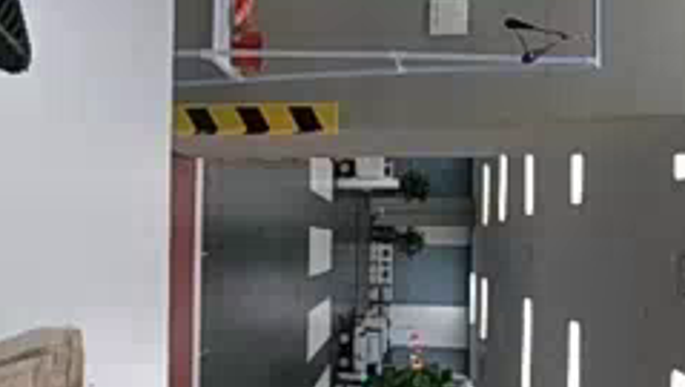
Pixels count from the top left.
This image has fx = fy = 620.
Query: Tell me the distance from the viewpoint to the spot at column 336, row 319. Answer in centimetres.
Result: 904.6
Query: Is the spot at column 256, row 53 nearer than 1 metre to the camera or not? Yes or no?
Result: No.
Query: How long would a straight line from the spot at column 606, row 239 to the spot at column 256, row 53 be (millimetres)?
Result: 4533
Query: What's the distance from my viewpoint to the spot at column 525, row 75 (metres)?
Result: 2.096
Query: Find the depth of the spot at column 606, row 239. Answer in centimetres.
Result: 553.4
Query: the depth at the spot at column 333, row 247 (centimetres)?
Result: 897.6
